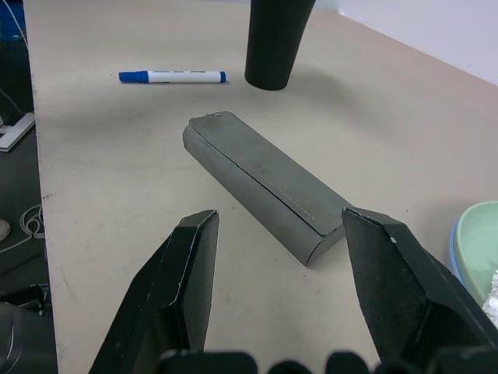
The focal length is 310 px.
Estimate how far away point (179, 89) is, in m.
0.36
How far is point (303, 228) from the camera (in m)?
0.20
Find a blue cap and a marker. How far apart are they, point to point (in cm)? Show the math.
Blue cap: at (127, 77), depth ≈ 35.5 cm
Marker: at (145, 75), depth ≈ 36.1 cm
Offset in the image plane ≈ 2.0 cm
Depth offset = 36.1 - 35.5 = 0.6 cm
Distance = sqrt(offset in the image plane^2 + depth offset^2) = sqrt(2.0^2 + 0.6^2) = 2.1 cm
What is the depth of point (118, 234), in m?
0.20
